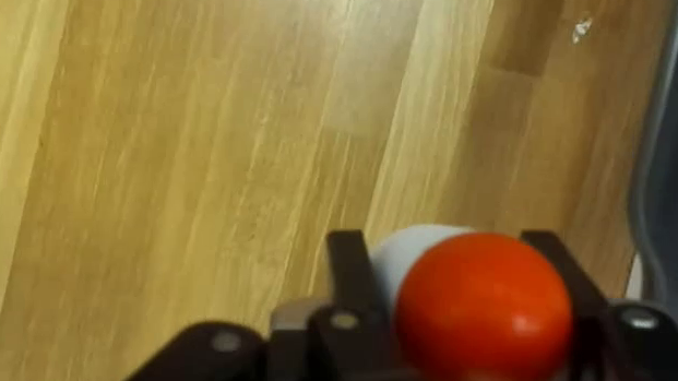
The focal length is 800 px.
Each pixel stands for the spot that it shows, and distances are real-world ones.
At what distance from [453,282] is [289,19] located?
0.20 m

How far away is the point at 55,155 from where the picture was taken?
1.032ft

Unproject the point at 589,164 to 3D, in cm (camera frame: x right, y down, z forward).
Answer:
(10.2, -1.1, 33.2)

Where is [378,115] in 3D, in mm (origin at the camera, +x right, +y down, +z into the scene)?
(16, -30, 323)

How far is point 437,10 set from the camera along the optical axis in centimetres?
32.1

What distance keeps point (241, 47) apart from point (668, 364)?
0.774 feet

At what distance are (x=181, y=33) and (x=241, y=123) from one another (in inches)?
1.68

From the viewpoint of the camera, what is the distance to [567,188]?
332 millimetres

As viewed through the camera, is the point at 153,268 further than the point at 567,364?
Yes

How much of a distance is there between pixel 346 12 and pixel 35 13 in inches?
4.81

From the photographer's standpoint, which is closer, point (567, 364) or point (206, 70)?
point (567, 364)

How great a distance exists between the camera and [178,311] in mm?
326

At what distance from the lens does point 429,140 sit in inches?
12.83

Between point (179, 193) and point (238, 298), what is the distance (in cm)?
4.9

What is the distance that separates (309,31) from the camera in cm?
31.8

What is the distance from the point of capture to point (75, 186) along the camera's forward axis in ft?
1.04

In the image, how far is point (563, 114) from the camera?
329mm

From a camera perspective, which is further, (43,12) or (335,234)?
(43,12)

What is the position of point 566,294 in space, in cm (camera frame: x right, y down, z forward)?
(3.9, 1.8, 13.9)

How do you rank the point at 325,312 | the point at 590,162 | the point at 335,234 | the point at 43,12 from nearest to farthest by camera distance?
1. the point at 325,312
2. the point at 335,234
3. the point at 43,12
4. the point at 590,162

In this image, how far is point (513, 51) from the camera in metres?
0.33

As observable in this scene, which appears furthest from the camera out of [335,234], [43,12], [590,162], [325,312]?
[590,162]

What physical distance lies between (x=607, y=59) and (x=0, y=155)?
0.807 feet
